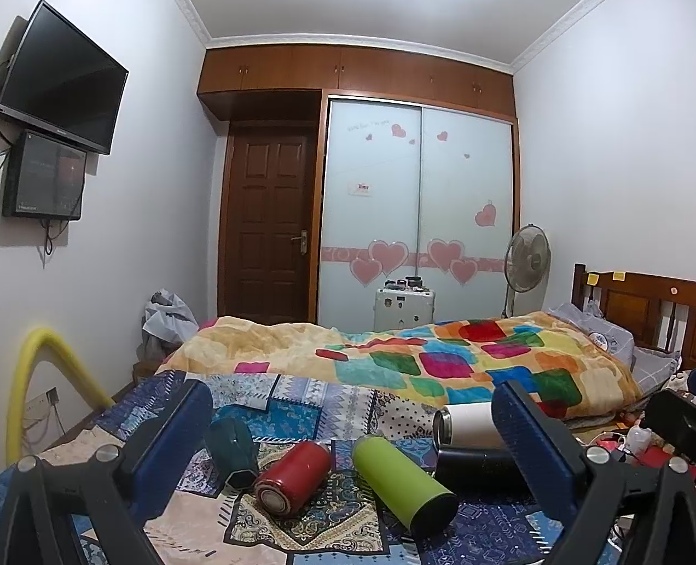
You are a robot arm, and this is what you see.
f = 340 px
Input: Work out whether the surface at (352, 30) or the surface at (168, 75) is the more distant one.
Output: Between the surface at (352, 30) and the surface at (168, 75), the greater distance from the camera belongs to the surface at (352, 30).
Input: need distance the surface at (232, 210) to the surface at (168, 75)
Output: A straight line from the surface at (232, 210) to the surface at (168, 75) would be 1.43 meters long.
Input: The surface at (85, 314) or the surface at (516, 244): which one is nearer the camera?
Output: From the camera's viewpoint, the closer of the surface at (85, 314) and the surface at (516, 244) is the surface at (85, 314).
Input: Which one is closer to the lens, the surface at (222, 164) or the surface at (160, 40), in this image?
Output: In the depth comparison of the surface at (222, 164) and the surface at (160, 40), the closer one is the surface at (160, 40).
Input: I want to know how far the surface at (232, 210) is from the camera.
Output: The surface at (232, 210) sits 2.90 meters from the camera.
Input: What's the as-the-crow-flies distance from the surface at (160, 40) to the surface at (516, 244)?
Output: Between the surface at (160, 40) and the surface at (516, 244), the distance is 2.54 meters.
